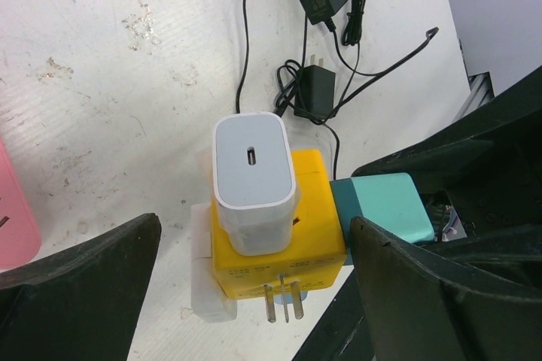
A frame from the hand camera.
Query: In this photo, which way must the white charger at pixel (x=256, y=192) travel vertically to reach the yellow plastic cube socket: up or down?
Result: Down
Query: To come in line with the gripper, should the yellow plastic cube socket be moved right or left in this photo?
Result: Left
